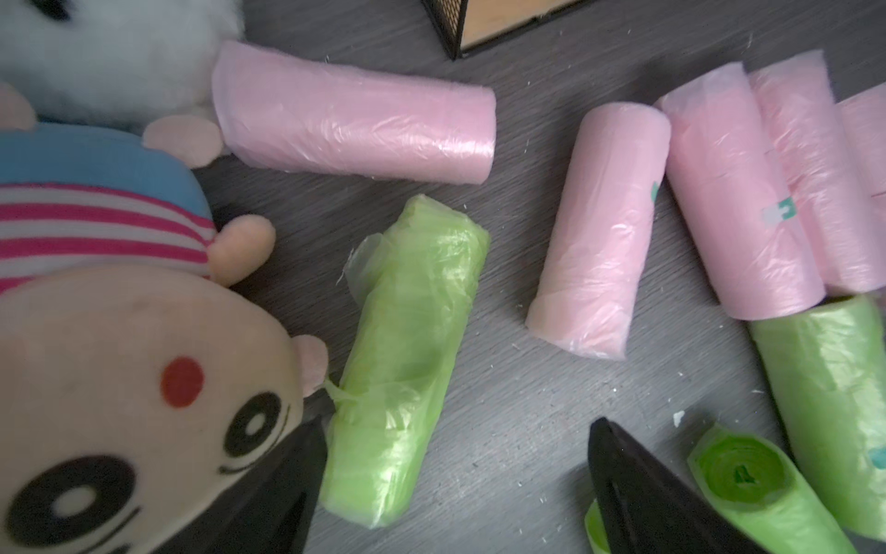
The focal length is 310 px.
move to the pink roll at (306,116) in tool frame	Left 2.7 inches, up 3.2 inches, forward 4.0 inches.
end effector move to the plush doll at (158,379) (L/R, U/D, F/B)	Left 3.7 inches, up 0.5 inches, forward 0.4 inches.
